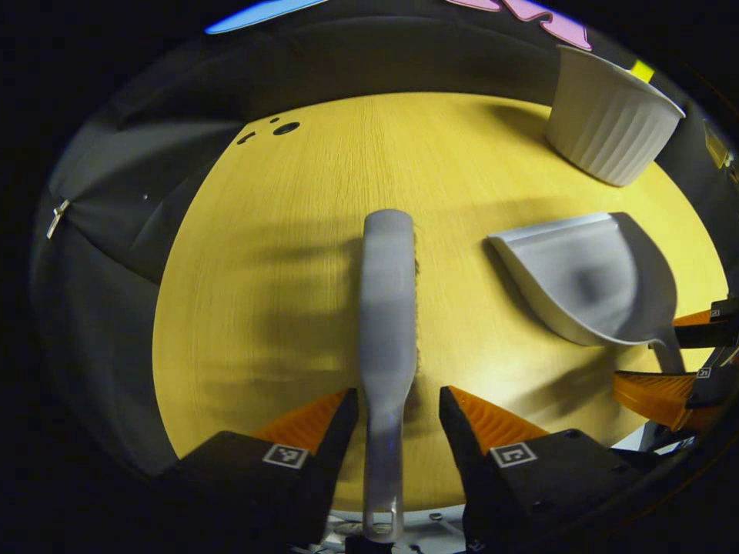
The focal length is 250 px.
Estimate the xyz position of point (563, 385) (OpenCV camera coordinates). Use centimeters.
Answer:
(17.6, 11.5, 15.3)

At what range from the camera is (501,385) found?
0.169 m

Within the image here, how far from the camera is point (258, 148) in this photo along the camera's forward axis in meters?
0.395

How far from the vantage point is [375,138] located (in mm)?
340

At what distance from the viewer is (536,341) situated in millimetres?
178

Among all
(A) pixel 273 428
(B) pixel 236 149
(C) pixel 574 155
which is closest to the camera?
(A) pixel 273 428

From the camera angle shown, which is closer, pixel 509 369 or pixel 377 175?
pixel 509 369

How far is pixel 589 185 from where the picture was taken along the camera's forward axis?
0.245 metres

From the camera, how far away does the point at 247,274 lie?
0.844 feet

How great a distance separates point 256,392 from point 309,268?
15.2 cm

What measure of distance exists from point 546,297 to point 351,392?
171 mm

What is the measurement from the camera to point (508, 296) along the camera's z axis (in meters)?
0.202

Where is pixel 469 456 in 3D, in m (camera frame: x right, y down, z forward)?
(0.036, 0.081, 0.066)

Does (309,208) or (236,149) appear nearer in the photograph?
(309,208)

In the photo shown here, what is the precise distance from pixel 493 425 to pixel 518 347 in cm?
12.8

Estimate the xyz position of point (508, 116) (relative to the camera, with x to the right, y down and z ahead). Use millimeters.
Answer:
(276, -390, 349)

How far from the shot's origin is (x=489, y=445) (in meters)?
0.064

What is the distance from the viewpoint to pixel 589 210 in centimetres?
22.7

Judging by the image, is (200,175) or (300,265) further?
(200,175)

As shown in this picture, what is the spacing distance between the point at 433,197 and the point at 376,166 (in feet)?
0.324

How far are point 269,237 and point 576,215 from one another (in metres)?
0.392

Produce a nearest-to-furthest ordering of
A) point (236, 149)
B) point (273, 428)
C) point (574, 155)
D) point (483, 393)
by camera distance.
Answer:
point (273, 428) < point (483, 393) < point (574, 155) < point (236, 149)

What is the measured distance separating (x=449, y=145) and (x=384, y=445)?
0.407 m
